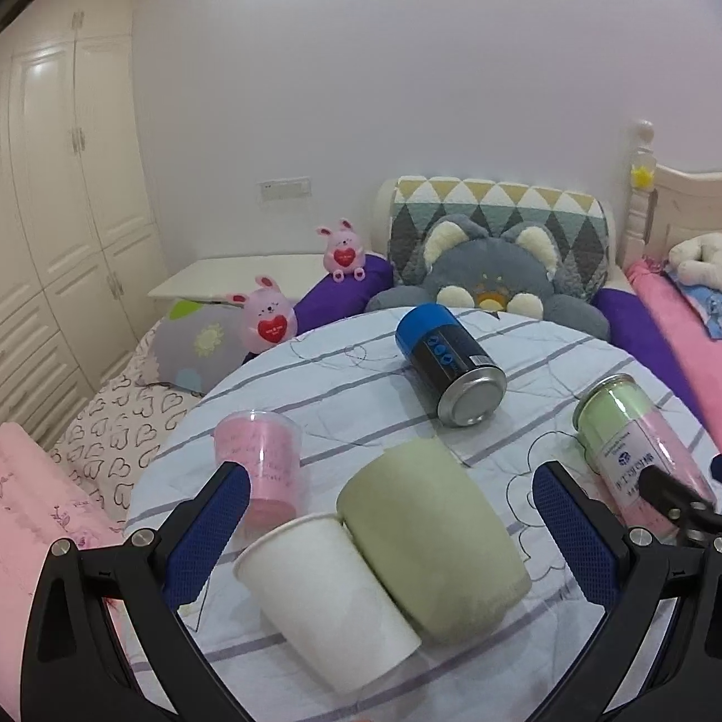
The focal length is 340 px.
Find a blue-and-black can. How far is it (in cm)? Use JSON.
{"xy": [449, 364], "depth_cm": 26.5}
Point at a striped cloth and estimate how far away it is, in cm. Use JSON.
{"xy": [536, 362], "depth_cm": 34.2}
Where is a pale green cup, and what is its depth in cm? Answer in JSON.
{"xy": [430, 545], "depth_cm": 14.6}
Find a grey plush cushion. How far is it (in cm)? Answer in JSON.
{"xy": [496, 274], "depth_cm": 80.3}
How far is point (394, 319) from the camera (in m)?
0.426
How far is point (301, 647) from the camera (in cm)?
11.9
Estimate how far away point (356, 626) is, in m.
0.121
